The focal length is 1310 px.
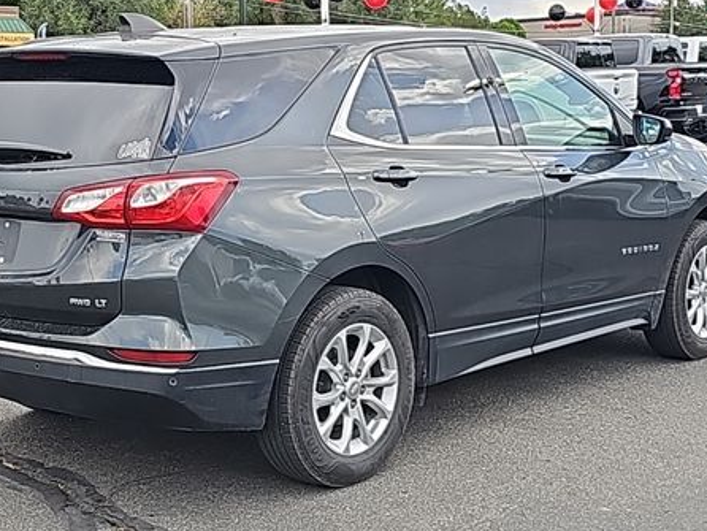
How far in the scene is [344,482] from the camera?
495 centimetres

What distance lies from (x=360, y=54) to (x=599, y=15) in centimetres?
3414

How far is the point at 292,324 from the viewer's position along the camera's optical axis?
4673mm

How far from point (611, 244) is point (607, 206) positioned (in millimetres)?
182

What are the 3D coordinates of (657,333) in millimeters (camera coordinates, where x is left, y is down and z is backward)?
(-1565, 352, -6801)

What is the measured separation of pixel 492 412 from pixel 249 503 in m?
1.56

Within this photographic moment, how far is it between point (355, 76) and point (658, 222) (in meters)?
2.09

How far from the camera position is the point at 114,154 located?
457 centimetres

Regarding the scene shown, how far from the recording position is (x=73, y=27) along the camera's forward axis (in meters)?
74.3

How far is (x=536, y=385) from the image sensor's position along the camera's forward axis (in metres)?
6.46

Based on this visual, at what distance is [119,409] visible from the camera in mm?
4527

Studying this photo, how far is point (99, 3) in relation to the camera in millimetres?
76809

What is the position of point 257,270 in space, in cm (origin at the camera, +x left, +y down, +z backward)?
(33, 2, -457)

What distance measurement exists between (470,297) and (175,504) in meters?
1.52

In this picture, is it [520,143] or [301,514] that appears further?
[520,143]

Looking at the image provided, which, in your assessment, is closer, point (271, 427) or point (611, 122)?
point (271, 427)

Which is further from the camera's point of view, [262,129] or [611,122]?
[611,122]

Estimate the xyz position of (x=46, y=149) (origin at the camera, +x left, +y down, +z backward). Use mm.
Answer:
(1105, -417, -4714)

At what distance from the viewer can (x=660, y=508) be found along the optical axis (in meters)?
4.75

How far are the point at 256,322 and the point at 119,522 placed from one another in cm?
86

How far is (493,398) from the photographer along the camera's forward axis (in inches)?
245
